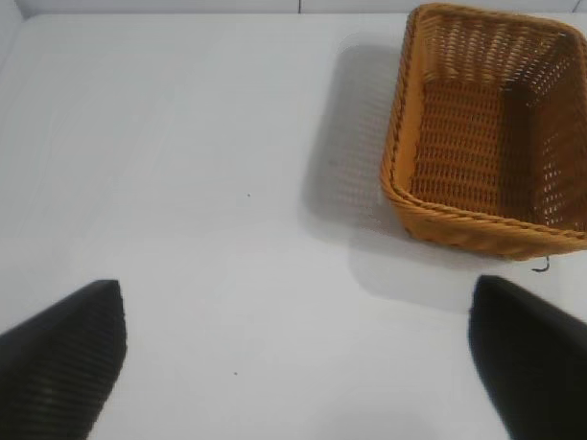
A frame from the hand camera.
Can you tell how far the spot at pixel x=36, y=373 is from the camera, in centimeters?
Approximately 8.7 cm.

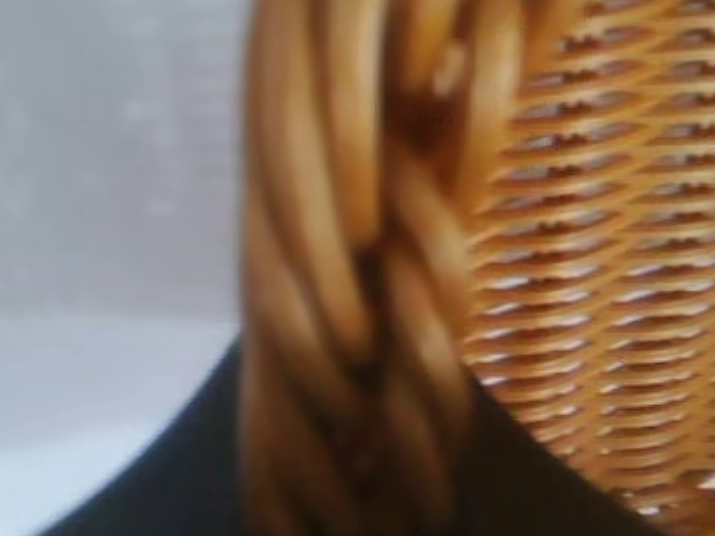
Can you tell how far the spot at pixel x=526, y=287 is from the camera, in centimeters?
Approximately 16.5 cm.

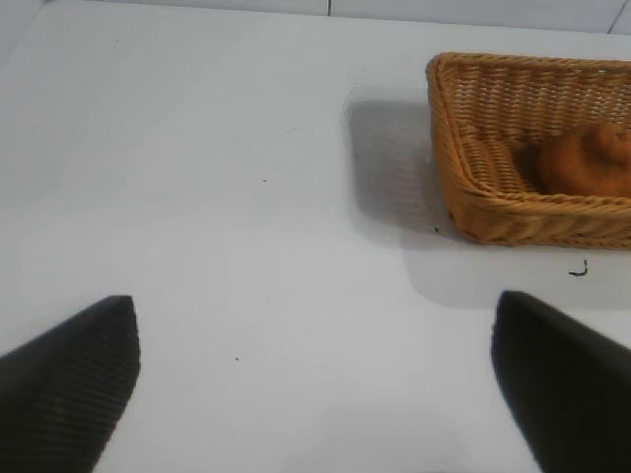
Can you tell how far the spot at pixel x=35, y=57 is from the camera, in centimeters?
Approximately 57.0 cm.

